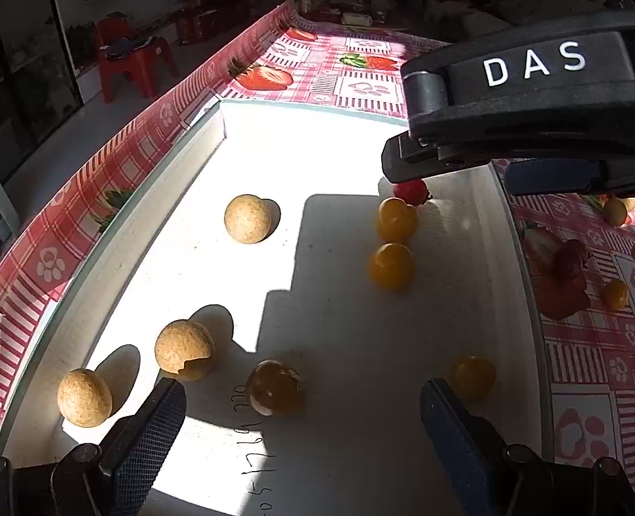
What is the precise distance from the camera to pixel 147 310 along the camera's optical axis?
0.515ft

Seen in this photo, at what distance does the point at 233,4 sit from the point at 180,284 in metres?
3.732

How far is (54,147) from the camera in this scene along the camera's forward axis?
52.13 inches

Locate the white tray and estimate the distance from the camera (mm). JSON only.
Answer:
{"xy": [209, 129], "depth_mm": 238}

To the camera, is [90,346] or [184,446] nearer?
[184,446]

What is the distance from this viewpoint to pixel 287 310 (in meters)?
0.161

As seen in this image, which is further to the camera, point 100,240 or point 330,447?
point 100,240

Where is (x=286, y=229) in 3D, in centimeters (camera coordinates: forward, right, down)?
(19.7, -1.8, -1.6)

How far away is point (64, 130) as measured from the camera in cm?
143.4

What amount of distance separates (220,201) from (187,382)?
0.391 feet

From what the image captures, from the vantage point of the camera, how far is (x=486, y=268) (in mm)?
188

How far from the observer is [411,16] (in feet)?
10.139

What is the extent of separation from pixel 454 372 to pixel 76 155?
1704 mm

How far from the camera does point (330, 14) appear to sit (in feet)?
4.887

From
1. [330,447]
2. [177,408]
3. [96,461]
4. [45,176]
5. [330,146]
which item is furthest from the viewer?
[45,176]

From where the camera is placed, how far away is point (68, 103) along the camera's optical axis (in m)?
1.445

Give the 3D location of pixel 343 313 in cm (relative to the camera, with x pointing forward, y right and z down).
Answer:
(16.2, 1.2, 2.6)

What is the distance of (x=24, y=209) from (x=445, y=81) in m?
1.552
